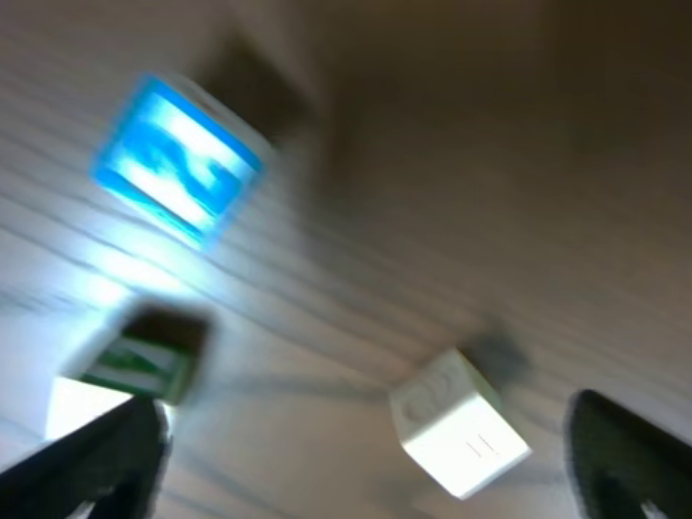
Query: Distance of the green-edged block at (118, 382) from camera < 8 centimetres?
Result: No.
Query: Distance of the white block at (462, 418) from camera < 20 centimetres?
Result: Yes.
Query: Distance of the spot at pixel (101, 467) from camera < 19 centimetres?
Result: Yes.
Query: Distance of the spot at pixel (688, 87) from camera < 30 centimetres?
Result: Yes.
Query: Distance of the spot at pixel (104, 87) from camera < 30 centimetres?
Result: Yes.
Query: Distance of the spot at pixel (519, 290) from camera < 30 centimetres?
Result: Yes.
